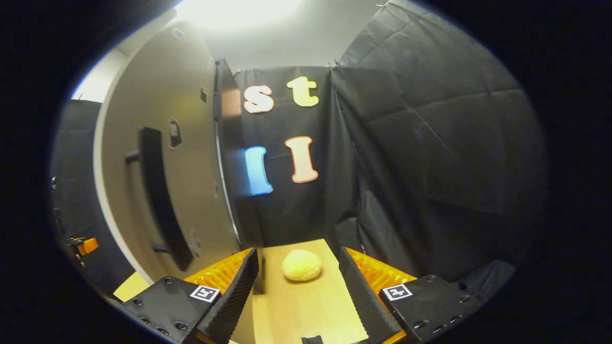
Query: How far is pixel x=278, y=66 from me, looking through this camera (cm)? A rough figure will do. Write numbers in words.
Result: One hundred centimetres
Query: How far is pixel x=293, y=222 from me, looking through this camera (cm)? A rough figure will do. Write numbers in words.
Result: Ninety-nine centimetres
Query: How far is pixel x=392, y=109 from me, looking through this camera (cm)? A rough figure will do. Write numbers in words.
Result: Fifty-seven centimetres
